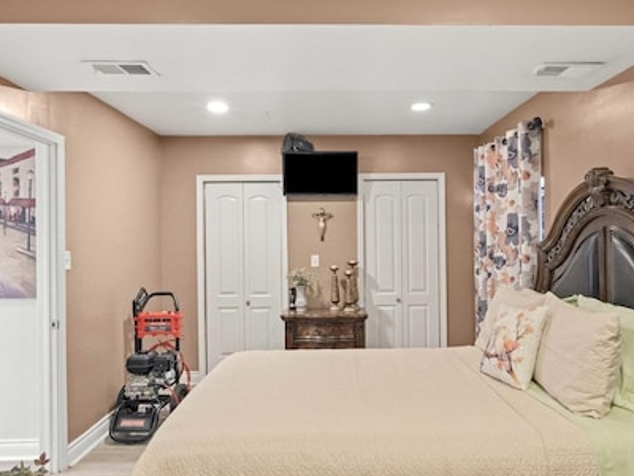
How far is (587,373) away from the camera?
6.51 ft

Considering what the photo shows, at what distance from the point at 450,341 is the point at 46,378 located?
11.9 ft

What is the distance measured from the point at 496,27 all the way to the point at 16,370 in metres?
3.67

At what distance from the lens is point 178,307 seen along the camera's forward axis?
4.95m

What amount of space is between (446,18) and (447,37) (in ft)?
0.35

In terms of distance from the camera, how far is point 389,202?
5.32 m

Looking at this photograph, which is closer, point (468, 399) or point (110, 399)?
point (468, 399)

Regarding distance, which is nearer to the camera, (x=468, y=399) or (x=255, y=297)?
(x=468, y=399)

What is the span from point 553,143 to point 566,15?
1.47m

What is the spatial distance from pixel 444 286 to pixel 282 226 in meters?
1.76

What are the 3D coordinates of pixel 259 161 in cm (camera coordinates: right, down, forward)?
(-57, -78, 538)

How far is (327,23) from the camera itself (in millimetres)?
2155

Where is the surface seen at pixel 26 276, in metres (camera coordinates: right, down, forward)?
(-1.92, 0.26, 3.63)

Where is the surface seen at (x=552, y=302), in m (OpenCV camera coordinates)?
(1.14, 0.31, 2.48)

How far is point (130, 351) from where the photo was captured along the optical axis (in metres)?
4.61

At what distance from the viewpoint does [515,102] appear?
400cm

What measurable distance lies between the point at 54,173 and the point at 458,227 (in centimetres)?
364

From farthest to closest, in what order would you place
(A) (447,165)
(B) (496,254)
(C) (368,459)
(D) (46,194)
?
(A) (447,165) > (B) (496,254) > (D) (46,194) > (C) (368,459)

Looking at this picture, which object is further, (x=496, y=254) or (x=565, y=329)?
(x=496, y=254)

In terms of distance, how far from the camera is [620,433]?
180 centimetres

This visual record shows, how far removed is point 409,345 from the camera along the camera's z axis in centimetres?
538

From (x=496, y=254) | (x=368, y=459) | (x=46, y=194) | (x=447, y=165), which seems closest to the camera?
(x=368, y=459)

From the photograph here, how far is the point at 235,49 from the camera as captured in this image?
2.41 metres
